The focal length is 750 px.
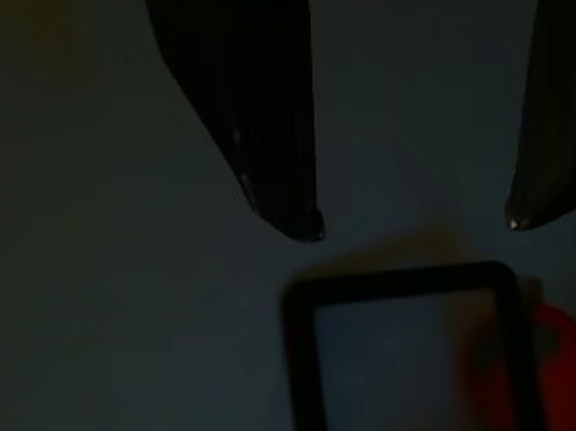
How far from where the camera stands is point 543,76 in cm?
9.5

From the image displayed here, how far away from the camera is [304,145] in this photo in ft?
0.30

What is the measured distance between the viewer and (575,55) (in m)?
0.08

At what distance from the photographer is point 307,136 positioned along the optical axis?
9.2 cm

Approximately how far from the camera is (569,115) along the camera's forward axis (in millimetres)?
86

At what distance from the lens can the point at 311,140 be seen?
0.307 feet
